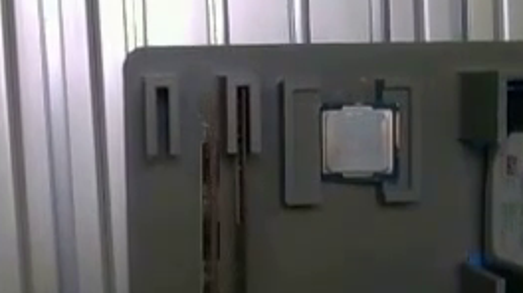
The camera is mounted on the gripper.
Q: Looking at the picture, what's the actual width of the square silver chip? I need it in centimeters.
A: 3.4 centimeters
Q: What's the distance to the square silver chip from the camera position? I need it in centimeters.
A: 35.9 centimeters
